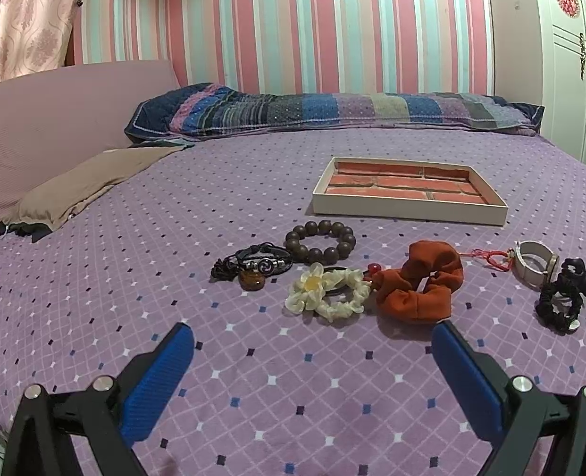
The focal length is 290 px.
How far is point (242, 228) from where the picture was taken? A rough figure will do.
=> Roughly 45 centimeters.
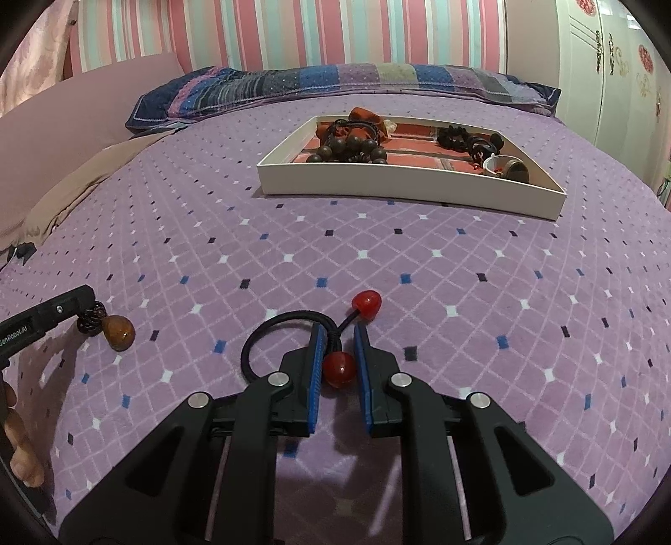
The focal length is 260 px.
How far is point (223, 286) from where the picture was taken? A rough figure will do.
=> Roughly 17 centimeters.
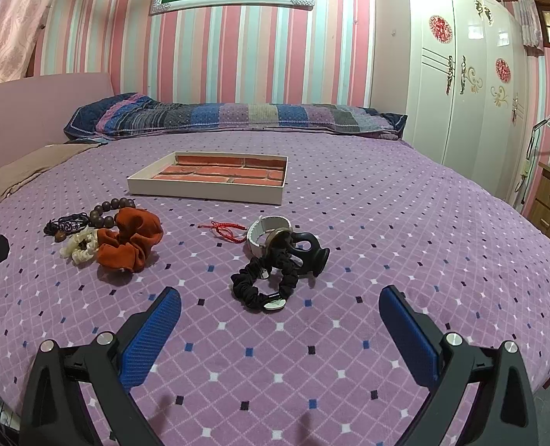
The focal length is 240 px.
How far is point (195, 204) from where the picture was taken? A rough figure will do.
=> Roughly 41 centimeters.
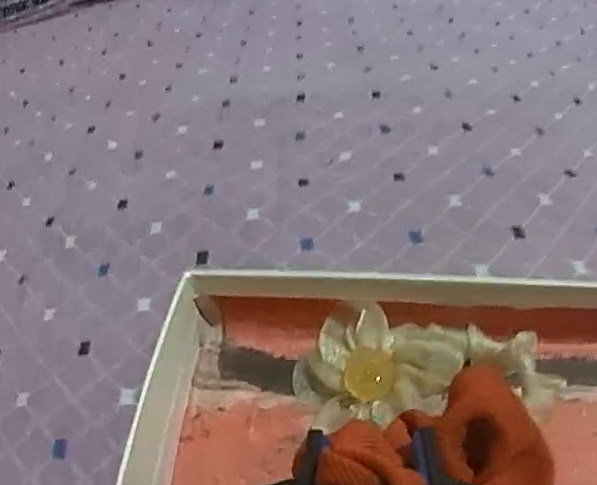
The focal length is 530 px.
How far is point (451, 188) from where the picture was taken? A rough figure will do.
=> Roughly 28 centimeters.
